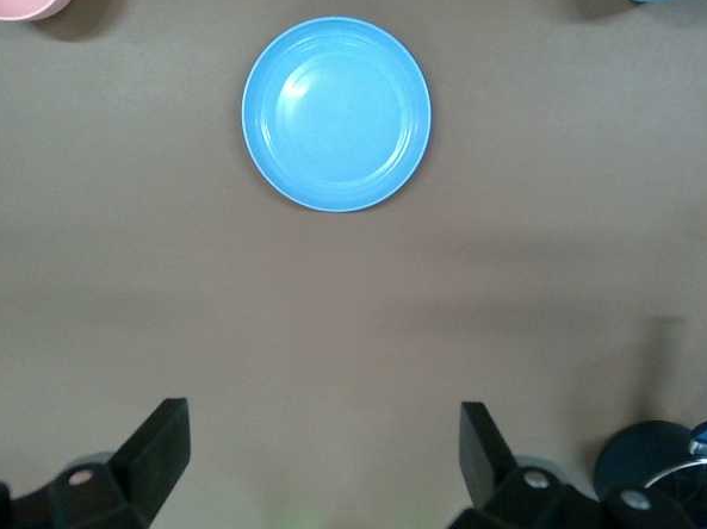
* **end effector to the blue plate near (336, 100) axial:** 0.35 m
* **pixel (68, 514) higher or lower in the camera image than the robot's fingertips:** lower
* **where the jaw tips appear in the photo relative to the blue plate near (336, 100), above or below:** below
